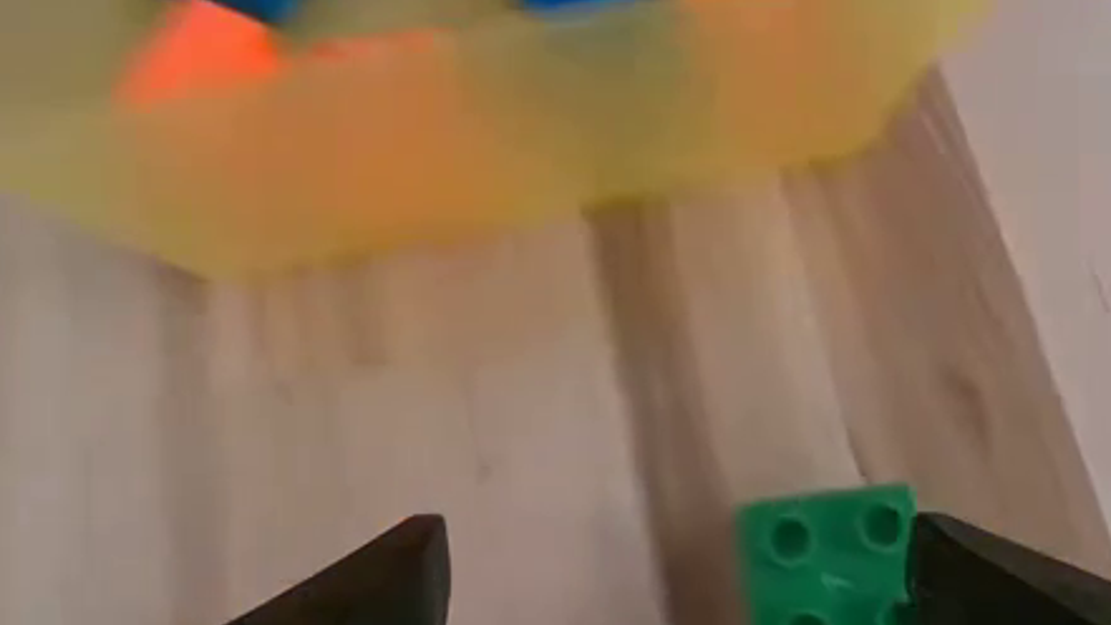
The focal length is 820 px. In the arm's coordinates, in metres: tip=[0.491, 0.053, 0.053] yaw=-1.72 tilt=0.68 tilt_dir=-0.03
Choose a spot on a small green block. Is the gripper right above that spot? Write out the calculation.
Small green block: pixel (832, 585)
Where the gripper would land: (690, 587)
Offset right in the image ≈ 0.024 m
Offset up in the image ≈ -0.001 m
Image right, in the arm's axes = (cos(yaw), sin(yaw)) = (cos(-1.72), sin(-1.72)) = (-0.149, -0.989)
Image up, in the arm's axes = (-sin(yaw), cos(yaw)) = (0.989, -0.149)
Move = offset right × image right + offset up × image up = 0.024 × (-0.149, -0.989) + (-0.001) × (0.989, -0.149) = (-0.005, -0.024) m
New position = tip + move = (0.491, 0.053) + (-0.005, -0.024) = (0.486, 0.029) m
Distance to move = √((-0.005)² + (-0.024)²) = 0.025 m
Lined up (within 0.02 m)? 0.025 ≥ 0.02, so no
